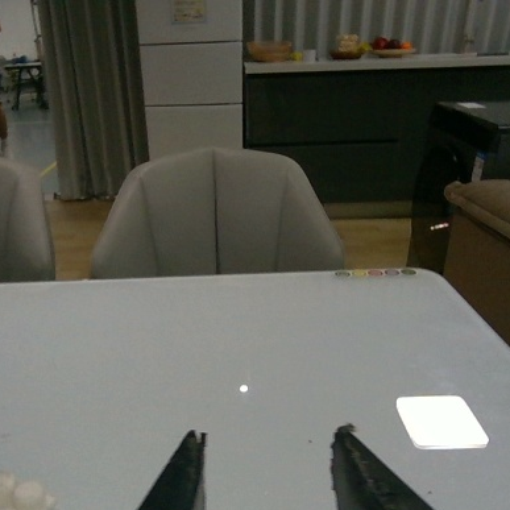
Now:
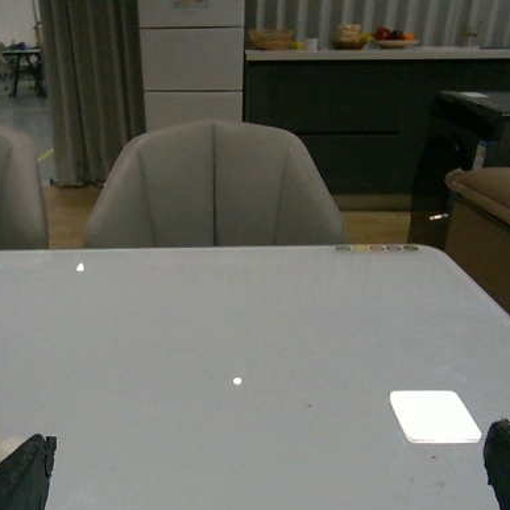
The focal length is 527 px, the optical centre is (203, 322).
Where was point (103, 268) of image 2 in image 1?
[109, 298]
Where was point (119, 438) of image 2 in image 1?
[129, 477]
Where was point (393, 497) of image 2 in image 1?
out of view
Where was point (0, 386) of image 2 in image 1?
[14, 425]
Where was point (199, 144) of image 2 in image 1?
[200, 172]
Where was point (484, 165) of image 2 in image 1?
[482, 177]
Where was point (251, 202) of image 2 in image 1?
[251, 227]
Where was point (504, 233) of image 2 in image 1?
[502, 246]
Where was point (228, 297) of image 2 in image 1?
[231, 327]
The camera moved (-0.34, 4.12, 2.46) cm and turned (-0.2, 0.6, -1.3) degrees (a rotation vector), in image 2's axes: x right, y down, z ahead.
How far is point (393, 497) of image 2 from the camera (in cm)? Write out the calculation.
In image 1: out of view, so can't triangulate
Depth by eye ≈ 42.8 cm
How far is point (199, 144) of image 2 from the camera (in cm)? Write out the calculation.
In image 1: (200, 172)
Lens distortion: small
Without the rotation = (200, 172) rotated by (0.2, -0.6, 1.3) degrees = (198, 170)
Shift in y = 170 - 144 = 26 px
Pixels from centre = 170 - 322 = -152 px
Depth = (focal length * move down - pixels from centre * move ahead) / shift = (527 * 4.12 - (-152) * 2.46) / 26 = (2171.24 - (-373.92)) / 26 = 2545.16 / 26 = 97.9 cm
